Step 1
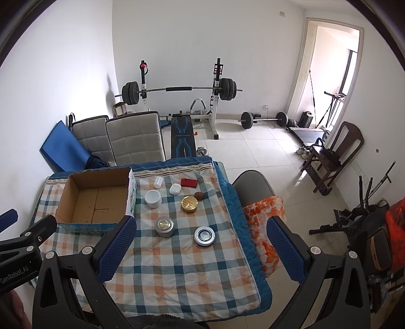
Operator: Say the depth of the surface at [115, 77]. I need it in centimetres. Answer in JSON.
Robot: {"answer_cm": 175.6}
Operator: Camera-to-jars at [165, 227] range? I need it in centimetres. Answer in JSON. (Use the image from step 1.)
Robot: {"answer_cm": 50.7}
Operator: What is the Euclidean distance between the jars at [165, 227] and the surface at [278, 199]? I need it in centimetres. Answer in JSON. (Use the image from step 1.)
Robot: {"answer_cm": 40.7}
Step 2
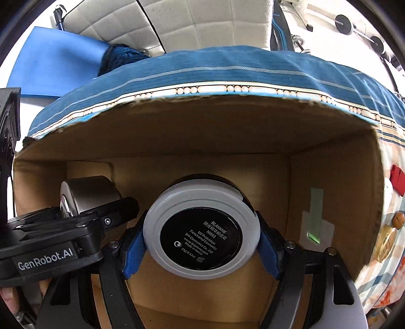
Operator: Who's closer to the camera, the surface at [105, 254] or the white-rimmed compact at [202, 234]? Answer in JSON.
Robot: {"answer": "surface at [105, 254]"}
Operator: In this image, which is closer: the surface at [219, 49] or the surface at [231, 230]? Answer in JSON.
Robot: {"answer": "surface at [231, 230]"}
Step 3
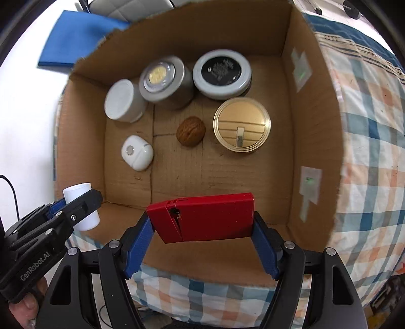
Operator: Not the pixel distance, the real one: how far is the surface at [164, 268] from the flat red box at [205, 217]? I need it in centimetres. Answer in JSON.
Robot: {"answer_cm": 6.2}
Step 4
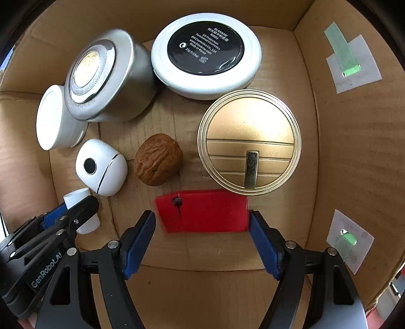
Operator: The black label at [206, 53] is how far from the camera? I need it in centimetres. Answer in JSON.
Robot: {"answer_cm": 7.6}
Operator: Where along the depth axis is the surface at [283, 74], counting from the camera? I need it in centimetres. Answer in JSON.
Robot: {"answer_cm": 9.4}
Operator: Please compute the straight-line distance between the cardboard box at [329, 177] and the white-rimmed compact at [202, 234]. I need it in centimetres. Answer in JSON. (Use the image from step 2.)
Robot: {"answer_cm": 8.8}
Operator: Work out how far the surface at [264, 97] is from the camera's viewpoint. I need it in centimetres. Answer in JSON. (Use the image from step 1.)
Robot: {"answer_cm": 239.5}
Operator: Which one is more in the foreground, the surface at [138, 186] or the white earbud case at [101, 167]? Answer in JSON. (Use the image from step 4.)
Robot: {"answer": "white earbud case at [101, 167]"}
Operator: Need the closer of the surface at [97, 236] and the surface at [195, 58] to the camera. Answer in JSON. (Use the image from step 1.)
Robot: {"answer": "surface at [97, 236]"}
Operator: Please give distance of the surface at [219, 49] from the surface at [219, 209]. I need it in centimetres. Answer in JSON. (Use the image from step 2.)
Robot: {"answer_cm": 17.5}
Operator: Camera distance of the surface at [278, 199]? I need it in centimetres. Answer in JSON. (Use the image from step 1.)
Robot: {"answer_cm": 49.7}
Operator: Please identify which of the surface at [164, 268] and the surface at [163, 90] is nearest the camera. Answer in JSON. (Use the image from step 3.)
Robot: {"answer": "surface at [164, 268]"}
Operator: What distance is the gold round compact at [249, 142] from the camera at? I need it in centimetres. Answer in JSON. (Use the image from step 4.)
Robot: {"answer_cm": 8.4}
